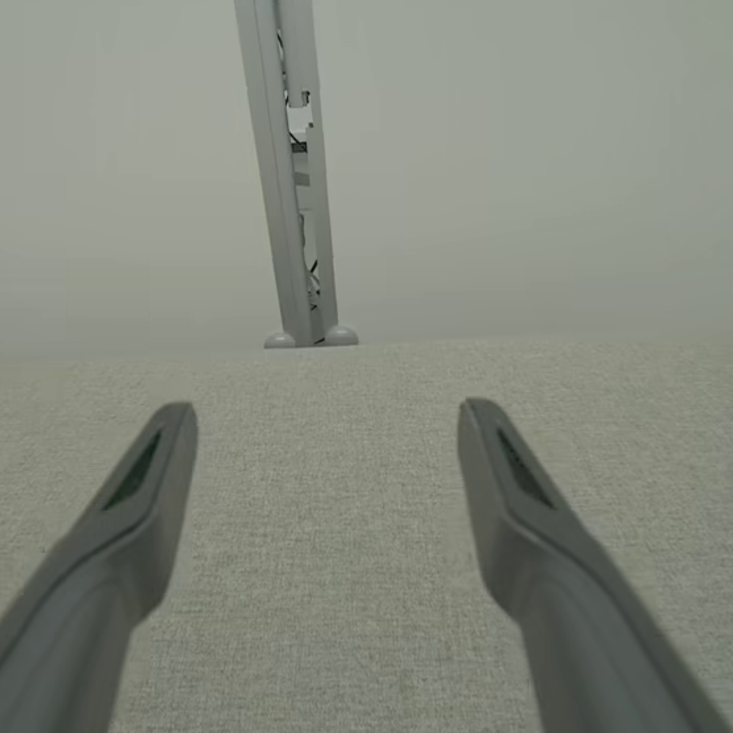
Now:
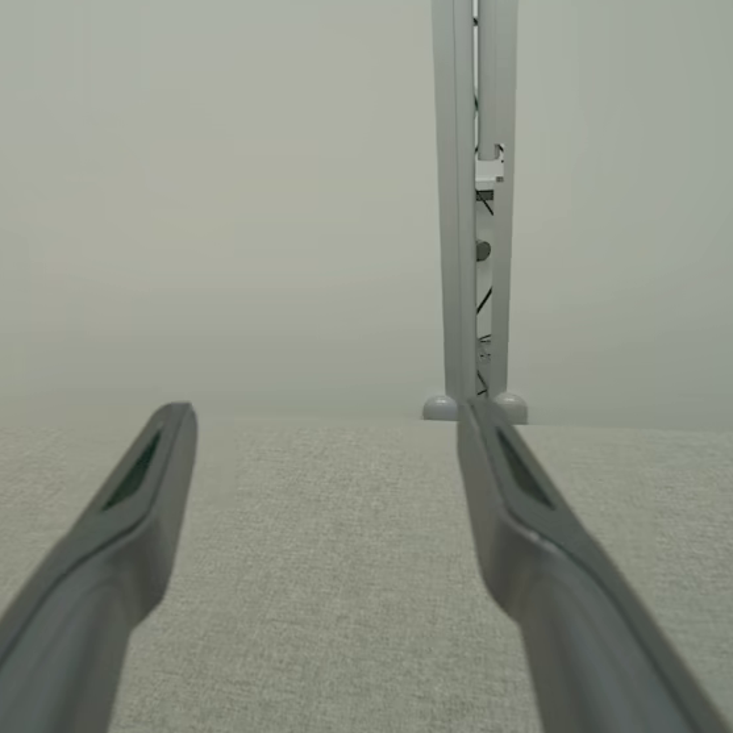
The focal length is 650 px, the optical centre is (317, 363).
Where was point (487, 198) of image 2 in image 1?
[302, 146]
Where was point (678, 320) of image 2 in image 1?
[475, 247]
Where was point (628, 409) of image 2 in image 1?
[442, 330]
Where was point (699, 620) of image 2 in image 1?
[423, 473]
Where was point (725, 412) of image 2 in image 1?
[521, 325]
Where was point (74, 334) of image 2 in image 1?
out of view
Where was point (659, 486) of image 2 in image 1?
[419, 380]
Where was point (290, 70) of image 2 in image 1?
[97, 20]
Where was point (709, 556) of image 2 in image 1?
[443, 426]
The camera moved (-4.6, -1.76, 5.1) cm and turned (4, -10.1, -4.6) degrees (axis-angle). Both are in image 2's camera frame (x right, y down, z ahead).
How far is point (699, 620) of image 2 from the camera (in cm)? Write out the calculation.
Match in image 1: (423, 473)
Lens distortion: small
Without the rotation = (423, 473) rotated by (-4, 10.1, 4.6) degrees = (536, 540)
Parallax in x = 536 - 699 = -163 px
Pixels from centre = 536 - 317 = 219 px
Depth = (focal length * move right - pixels from centre * move ahead) / parallax = (650 * (-4.6) - 219 * 5.1) / (-163) = (-2990 - 1116.9) / (-163) = -4106.9 / (-163) = 25.2 cm
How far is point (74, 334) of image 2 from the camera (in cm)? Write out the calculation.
Match in image 1: out of view, so can't triangulate
Depth: about 80.3 cm
